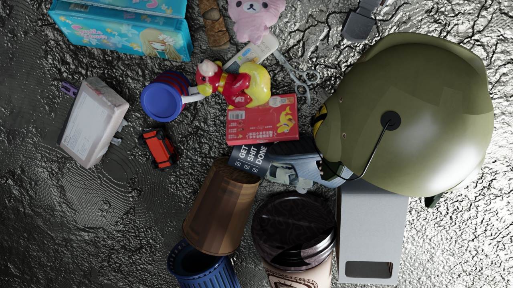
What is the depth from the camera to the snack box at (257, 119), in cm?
68.3
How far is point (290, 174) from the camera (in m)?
0.728
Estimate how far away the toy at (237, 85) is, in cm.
65.6
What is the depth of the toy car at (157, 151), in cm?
75.7
